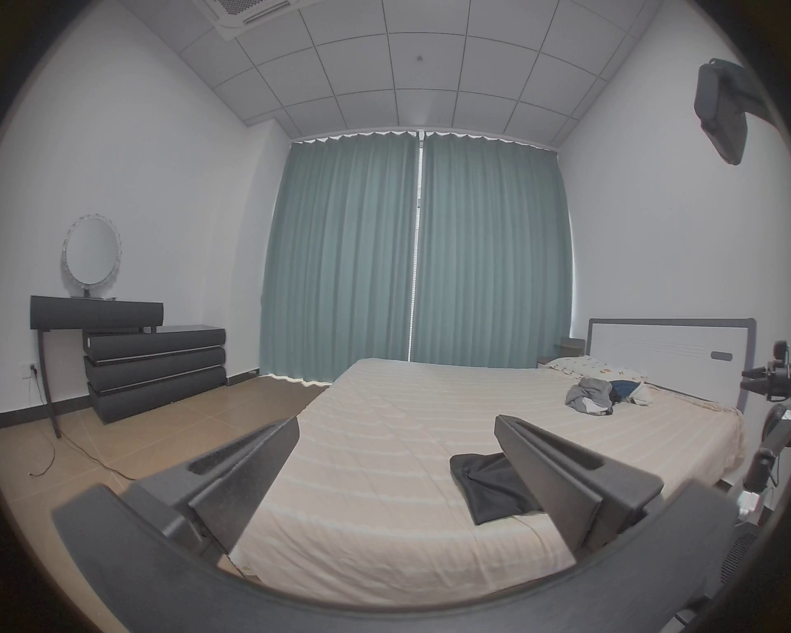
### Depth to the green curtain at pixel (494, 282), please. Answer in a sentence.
That's 192.2cm.

